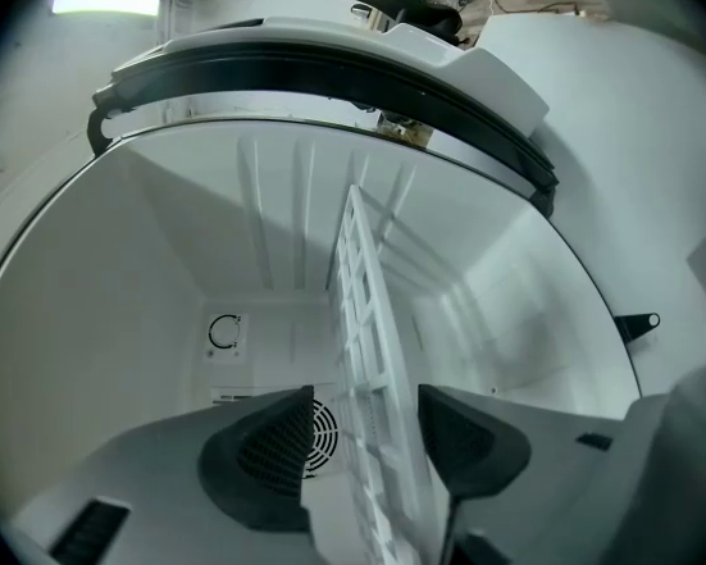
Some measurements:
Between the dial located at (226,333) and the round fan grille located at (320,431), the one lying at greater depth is the dial.
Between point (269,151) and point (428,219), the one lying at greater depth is point (428,219).
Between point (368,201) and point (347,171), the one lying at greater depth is point (368,201).
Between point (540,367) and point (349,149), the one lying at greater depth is point (540,367).
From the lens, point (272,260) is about 0.200m away.
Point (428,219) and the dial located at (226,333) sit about 0.266m from each other.
